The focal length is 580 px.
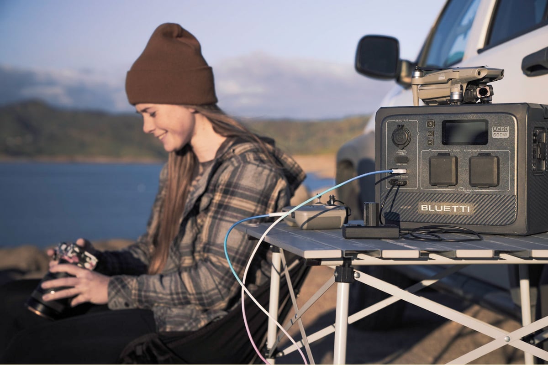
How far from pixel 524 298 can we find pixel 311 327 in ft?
7.55

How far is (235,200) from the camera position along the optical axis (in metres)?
2.15

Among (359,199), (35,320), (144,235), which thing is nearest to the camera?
(35,320)

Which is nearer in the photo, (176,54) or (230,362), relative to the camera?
(230,362)

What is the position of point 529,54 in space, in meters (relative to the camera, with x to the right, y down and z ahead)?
(0.90, -0.45, 2.04)

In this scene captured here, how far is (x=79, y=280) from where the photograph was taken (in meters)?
2.21

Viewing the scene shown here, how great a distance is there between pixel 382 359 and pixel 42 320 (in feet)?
6.48

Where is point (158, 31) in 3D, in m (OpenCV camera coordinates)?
(-0.52, -0.68, 2.59)

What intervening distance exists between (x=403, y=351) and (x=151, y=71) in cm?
227

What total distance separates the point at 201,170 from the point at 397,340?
78.4 inches

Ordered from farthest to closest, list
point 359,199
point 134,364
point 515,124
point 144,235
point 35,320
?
1. point 359,199
2. point 144,235
3. point 35,320
4. point 134,364
5. point 515,124

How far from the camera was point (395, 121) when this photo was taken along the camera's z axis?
162 cm

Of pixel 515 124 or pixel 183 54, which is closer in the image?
pixel 515 124

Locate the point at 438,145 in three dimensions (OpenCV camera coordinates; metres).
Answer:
(0.45, -0.10, 1.56)

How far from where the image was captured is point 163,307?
7.03ft

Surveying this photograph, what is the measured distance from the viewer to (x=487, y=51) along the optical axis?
8.43ft

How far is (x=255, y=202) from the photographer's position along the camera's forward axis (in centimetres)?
215

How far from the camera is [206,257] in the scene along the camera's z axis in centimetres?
214

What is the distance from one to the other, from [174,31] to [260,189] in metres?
0.94

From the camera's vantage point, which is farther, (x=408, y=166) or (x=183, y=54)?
(x=183, y=54)

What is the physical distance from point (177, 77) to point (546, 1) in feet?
5.03

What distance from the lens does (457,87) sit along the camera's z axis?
1632 millimetres

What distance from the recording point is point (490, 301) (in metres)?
2.46
